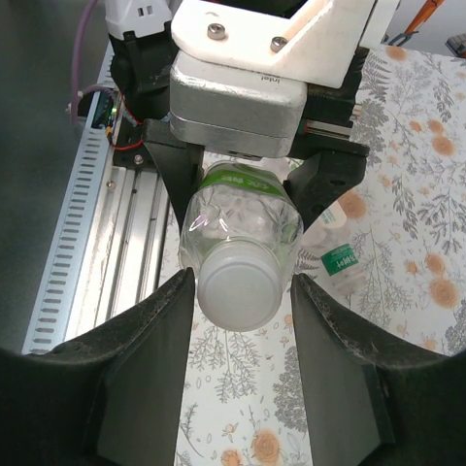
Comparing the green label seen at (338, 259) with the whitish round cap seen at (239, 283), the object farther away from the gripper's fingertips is the green label.
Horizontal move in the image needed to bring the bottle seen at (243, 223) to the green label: right.
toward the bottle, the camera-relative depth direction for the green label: closer
